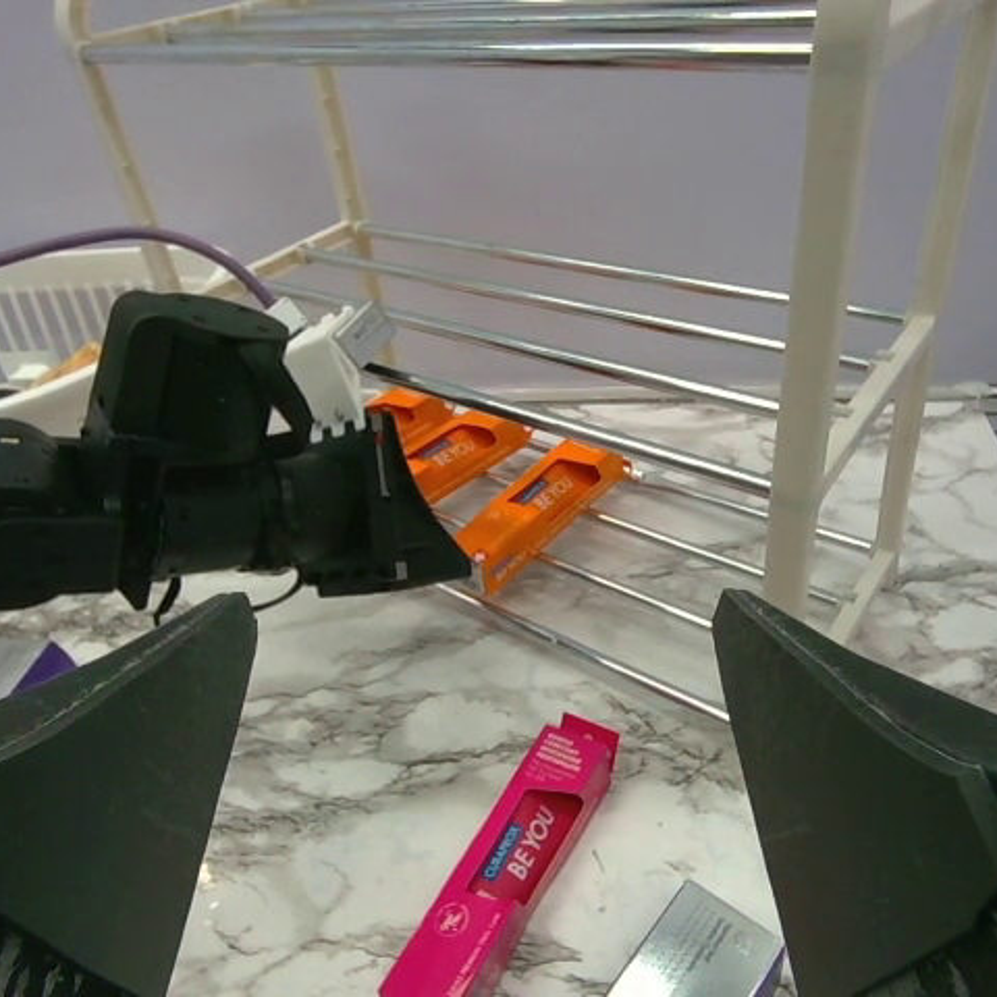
1. Distance check: which is closer to the gripper's fingertips, the pink carton at pixel 457,954 or the orange carton at pixel 518,524?
The pink carton.
2. which way should the gripper go, right or left, to give the silver toothpaste carton at pixel 703,950 more room?
Left.
3. Would a robot that picked up the orange carton at pixel 518,524 and carried it to the silver toothpaste carton at pixel 703,950 need to move it farther from the camera or closer to the camera?
Closer.
4. Toward the orange carton at pixel 518,524, does the silver toothpaste carton at pixel 703,950 need to move up or down in the image?
Up.
